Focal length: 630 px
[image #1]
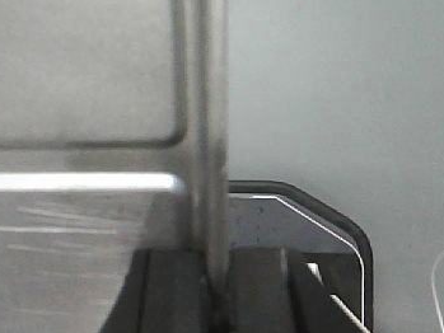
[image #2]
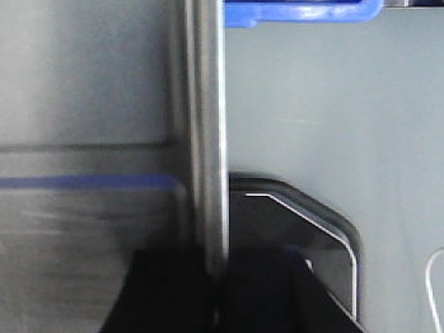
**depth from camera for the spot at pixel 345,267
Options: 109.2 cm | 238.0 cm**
109.2 cm

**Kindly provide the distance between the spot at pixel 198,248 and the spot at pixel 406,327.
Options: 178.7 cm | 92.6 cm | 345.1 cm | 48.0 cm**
92.6 cm

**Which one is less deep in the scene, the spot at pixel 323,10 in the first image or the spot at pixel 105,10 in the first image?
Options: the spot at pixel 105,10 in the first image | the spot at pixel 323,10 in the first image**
the spot at pixel 105,10 in the first image

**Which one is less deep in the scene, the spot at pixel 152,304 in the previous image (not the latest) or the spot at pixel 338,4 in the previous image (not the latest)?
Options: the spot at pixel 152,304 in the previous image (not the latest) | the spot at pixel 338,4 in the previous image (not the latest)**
the spot at pixel 152,304 in the previous image (not the latest)

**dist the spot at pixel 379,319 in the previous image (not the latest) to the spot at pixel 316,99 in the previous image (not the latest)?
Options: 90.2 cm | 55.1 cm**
55.1 cm

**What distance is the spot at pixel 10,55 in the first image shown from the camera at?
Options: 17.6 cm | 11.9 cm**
11.9 cm

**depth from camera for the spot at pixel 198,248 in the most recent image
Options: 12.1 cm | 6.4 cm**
12.1 cm

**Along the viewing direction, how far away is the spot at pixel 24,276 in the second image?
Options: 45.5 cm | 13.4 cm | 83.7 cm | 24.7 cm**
13.4 cm

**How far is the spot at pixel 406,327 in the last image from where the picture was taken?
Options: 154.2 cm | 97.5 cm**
97.5 cm

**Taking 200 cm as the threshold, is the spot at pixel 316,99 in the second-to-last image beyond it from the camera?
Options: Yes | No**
No

